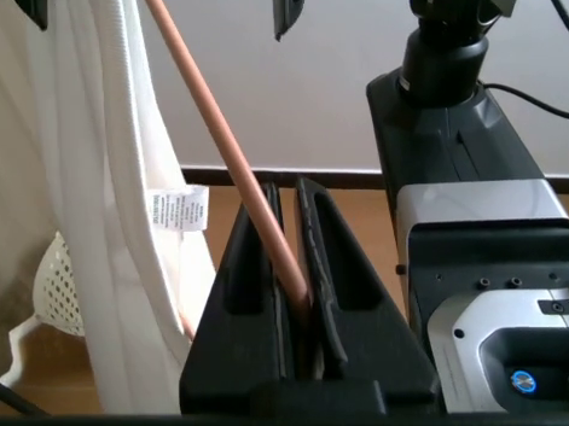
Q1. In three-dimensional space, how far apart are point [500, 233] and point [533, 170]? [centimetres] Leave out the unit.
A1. 8.7

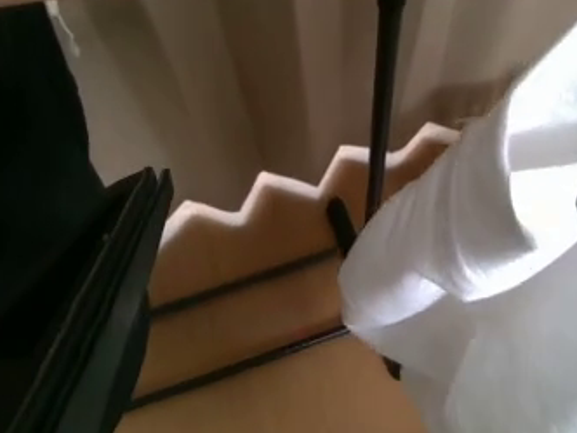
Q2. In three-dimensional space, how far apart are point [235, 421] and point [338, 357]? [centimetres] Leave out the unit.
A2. 22.5

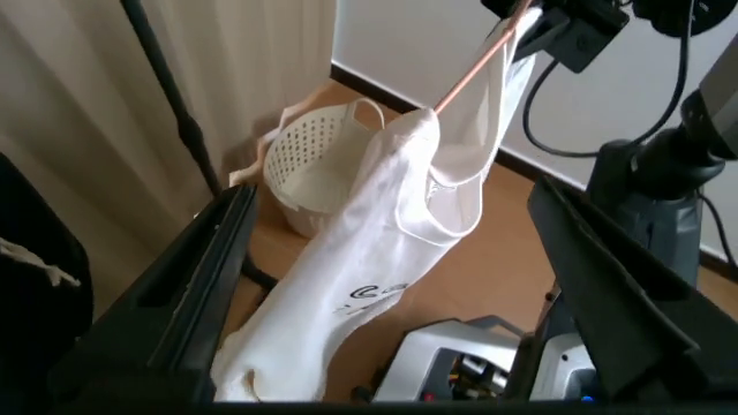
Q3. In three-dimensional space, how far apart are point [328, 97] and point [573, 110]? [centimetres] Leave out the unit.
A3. 98.9

